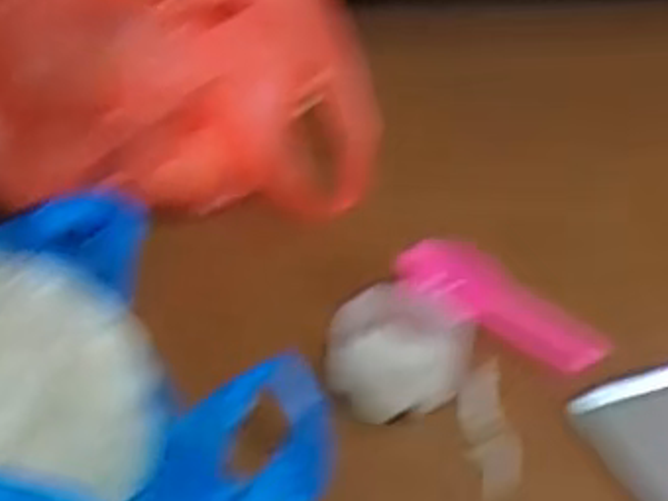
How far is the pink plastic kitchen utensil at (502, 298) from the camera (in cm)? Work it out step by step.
Endpoints: (410, 247), (599, 361)
Actual size ≈ 11.5 cm
Size in the image = √((599 - 410)² + (361 - 247)²) = 221 px
Focal length ≈ 1110 px
Distance = focal length · actual size / size in the image = 1110 · 11.5 / 221 = 57.8 cm
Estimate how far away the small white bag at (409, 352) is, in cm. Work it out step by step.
Endpoints: (325, 352), (472, 352)
Actual size ≈ 7.1 cm
Size in the image = 472 - 325 = 147 px
Distance = focal length · actual size / size in the image = 1110 · 7.1 / 147 = 53.6 cm
